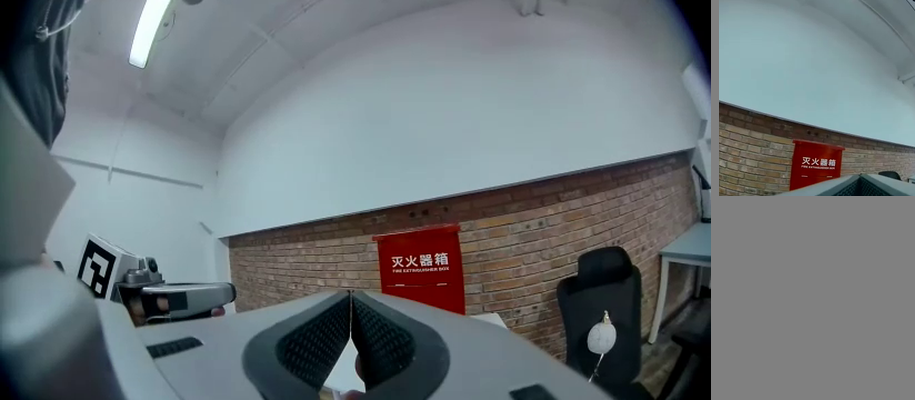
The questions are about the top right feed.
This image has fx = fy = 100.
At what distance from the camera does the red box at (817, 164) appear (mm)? 596 mm.
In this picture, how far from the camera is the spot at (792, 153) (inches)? 35.0 in.
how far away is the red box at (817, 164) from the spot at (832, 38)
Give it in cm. 146.1 cm.
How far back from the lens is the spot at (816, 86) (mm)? 1045 mm.
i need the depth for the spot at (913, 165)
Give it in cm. 120.7 cm.
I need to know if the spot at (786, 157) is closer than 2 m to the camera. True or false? True.
